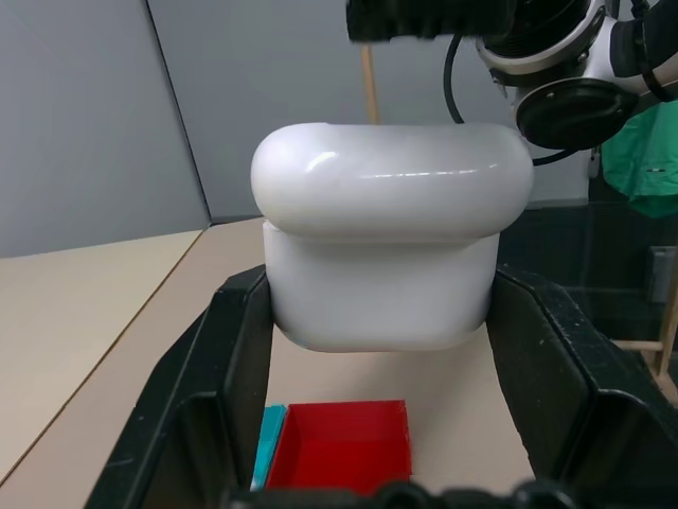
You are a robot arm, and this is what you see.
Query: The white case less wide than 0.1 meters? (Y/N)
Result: Y
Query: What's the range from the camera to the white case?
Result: About 0.08 meters
